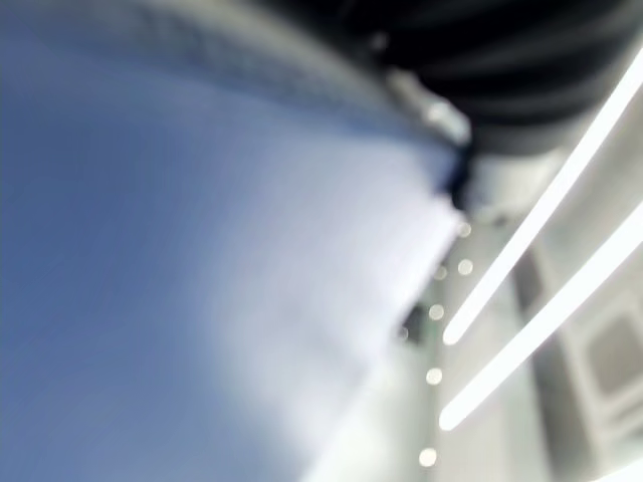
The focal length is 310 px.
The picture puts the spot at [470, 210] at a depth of 205 millimetres.
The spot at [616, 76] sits 119 millimetres from the camera.
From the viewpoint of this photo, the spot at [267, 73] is 86 millimetres away.
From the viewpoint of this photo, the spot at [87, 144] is 63 millimetres away.
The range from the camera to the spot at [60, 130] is 59 millimetres.
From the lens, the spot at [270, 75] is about 87 millimetres away.
